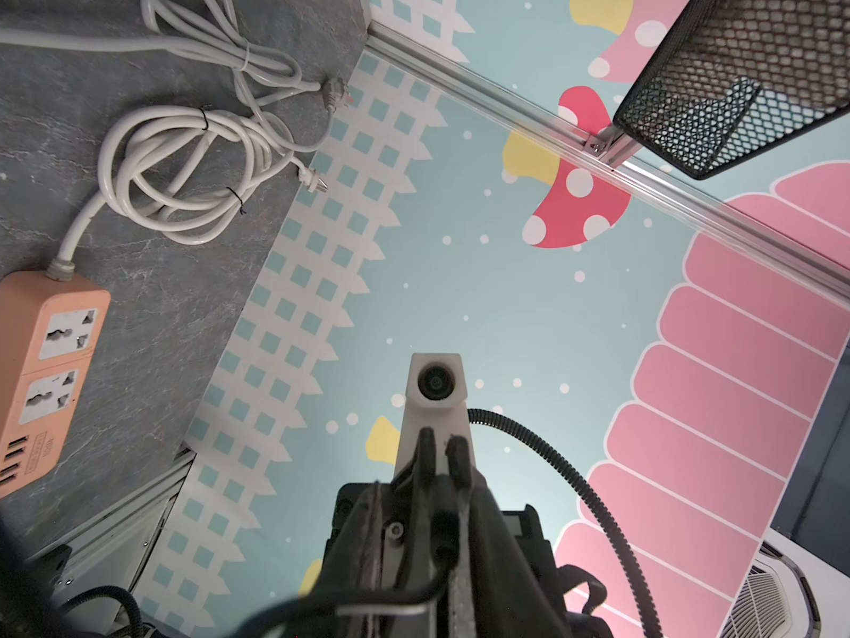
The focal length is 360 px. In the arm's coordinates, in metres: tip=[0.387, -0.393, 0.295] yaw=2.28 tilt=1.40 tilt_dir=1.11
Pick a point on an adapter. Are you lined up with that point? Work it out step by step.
Adapter: pixel (43, 330)
Spot straight below the gripper: (421, 511)
Offset right in the picture ~ -0.071 m
Offset up in the picture ~ -0.141 m (as if seen from straight overhead; perspective puts the point's pixel above the landing spot)
Picture right, in the arm's axes = (cos(yaw), sin(yaw)) = (cos(2.28), sin(2.28)) = (-0.651, 0.759)
Picture up, in the arm's axes = (-sin(yaw), cos(yaw)) = (-0.759, -0.651)
Move = offset right * picture right + offset up * picture up = -0.071 * (-0.651, 0.759) + (-0.141) * (-0.759, -0.651) = (0.153, 0.038) m
Target = tip + move = (0.387, -0.393) + (0.153, 0.038) = (0.540, -0.355) m
Length of the move = sqrt(0.153**2 + 0.038**2) = 0.158 m
Lined up (within 0.02 m)? 0.158 >= 0.02, so no
